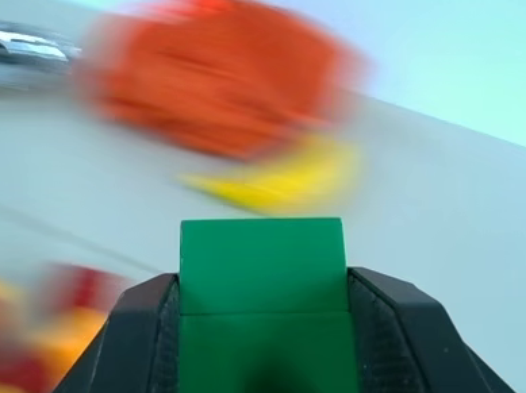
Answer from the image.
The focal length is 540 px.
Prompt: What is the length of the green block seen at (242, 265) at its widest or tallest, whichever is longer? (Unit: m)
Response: 0.031 m

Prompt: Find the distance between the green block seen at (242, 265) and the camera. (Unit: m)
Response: 0.101 m

